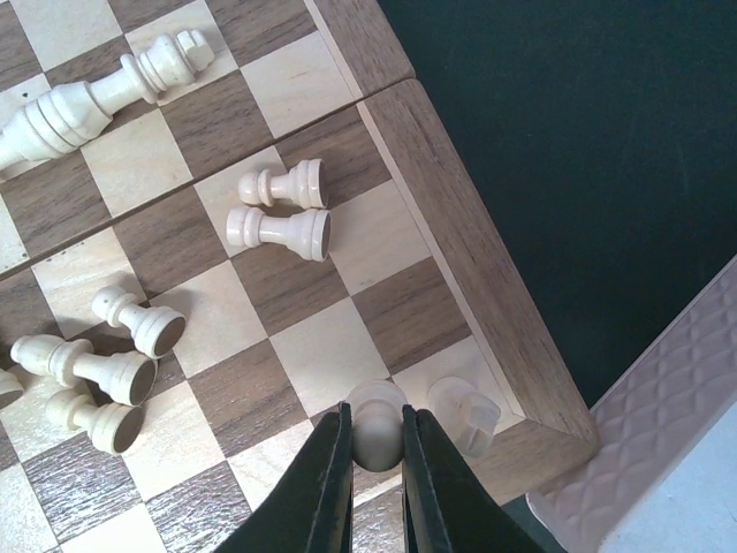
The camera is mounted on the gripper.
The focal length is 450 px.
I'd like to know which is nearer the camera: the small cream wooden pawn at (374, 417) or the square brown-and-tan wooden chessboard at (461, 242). the small cream wooden pawn
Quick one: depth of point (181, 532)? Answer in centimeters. 14.7 cm
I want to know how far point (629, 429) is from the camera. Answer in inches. 5.8 in
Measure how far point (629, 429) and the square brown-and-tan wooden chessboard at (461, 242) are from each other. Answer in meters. 0.083 m
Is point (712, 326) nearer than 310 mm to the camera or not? yes
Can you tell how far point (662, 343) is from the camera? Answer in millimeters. 169 mm
